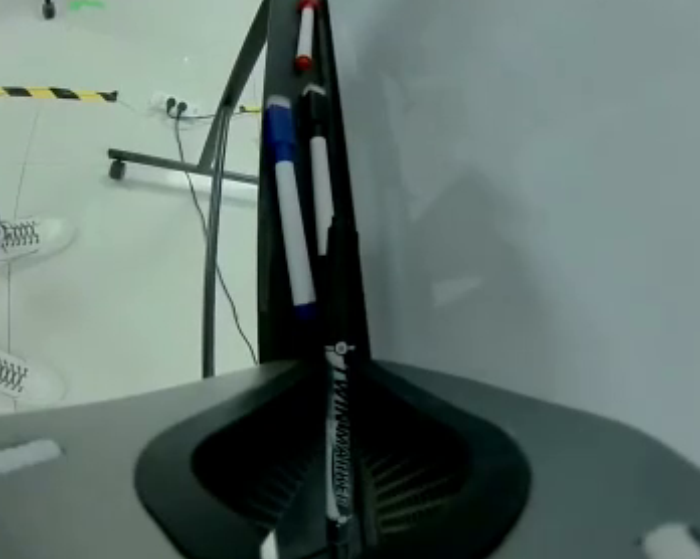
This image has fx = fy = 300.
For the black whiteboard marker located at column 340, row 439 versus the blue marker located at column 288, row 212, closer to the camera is the black whiteboard marker.
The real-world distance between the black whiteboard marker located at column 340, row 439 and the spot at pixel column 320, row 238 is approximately 8.7 centimeters.
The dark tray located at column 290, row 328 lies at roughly 13.5 centimeters from the camera.
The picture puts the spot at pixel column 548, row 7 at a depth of 6.1 centimeters.
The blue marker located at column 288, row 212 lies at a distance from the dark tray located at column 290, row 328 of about 5.3 centimeters.
